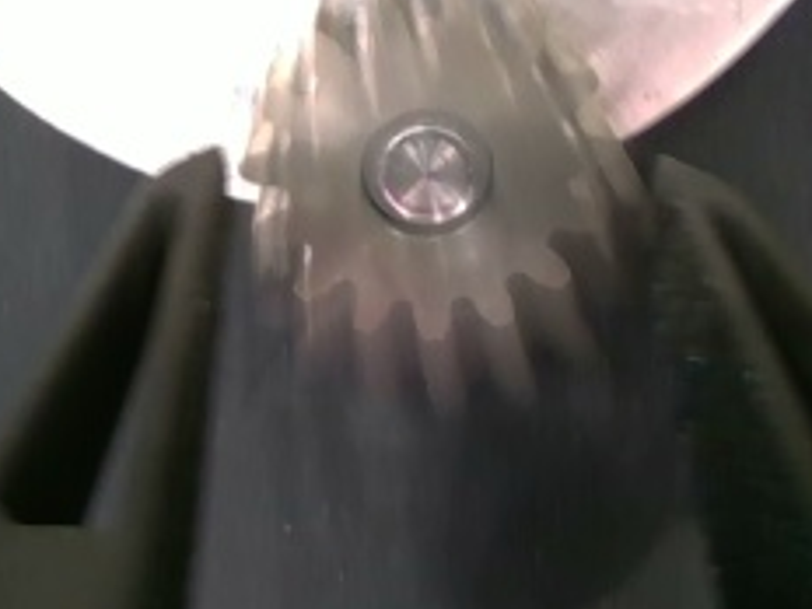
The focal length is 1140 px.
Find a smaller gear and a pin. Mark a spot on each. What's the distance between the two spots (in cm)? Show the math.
Smaller gear: at (442, 316), depth ≈ 11.5 cm
Pin: at (425, 173), depth ≈ 11.2 cm
Offset in the image plane ≈ 1.4 cm
Depth offset = 11.5 − 11.2 = 0.3 cm
Straight-line distance = √(offset in the image plane² + depth offset²) = √(1.4² + 0.3²) = 1.4 cm
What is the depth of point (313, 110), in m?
0.12
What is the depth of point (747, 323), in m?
0.10
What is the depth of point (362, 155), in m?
0.11
